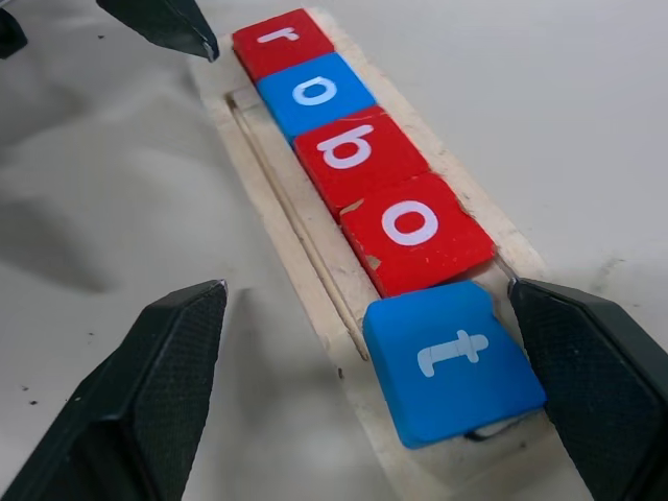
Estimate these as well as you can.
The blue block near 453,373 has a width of 2.9 centimeters.
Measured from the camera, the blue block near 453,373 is 8.3 centimeters away.
